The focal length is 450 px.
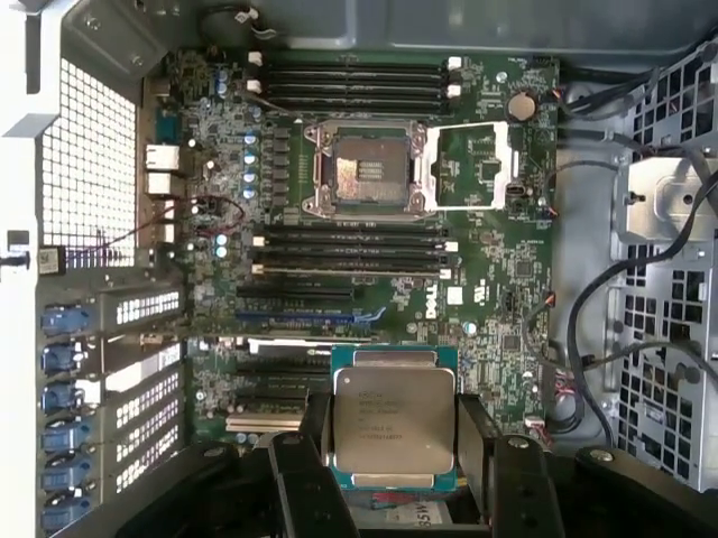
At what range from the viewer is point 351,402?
0.158 m

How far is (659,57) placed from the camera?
0.337 metres

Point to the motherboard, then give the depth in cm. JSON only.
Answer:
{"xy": [493, 281], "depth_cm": 34.7}

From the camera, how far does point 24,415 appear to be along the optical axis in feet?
0.649

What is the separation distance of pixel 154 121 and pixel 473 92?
0.242 metres

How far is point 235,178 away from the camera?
34.2cm

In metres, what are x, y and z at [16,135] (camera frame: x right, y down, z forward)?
(-0.152, -0.062, 0.194)

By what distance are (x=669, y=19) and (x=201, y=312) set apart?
38.8 centimetres

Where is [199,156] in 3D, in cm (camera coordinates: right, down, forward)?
(-12.4, -9.1, 34.1)

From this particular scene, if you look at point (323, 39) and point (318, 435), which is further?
point (323, 39)

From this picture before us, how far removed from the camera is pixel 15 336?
0.644 feet

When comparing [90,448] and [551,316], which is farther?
[551,316]

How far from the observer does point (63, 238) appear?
232mm

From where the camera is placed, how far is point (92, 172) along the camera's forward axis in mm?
257

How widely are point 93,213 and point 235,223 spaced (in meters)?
0.103

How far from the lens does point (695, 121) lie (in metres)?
0.281

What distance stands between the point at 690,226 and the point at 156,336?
32.9 cm

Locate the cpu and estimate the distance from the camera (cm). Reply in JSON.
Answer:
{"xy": [393, 418], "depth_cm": 15.7}

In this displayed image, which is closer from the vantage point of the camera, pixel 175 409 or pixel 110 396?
pixel 110 396
